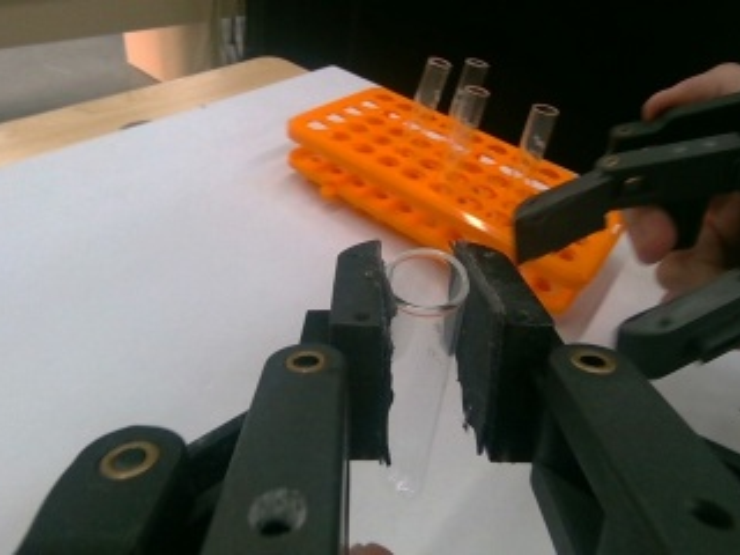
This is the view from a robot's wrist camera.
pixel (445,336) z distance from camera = 9.6 cm
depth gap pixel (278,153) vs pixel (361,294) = 34.7 cm
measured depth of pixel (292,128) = 37.8 cm
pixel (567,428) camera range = 6.6 cm
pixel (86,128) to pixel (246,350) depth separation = 18.0 cm
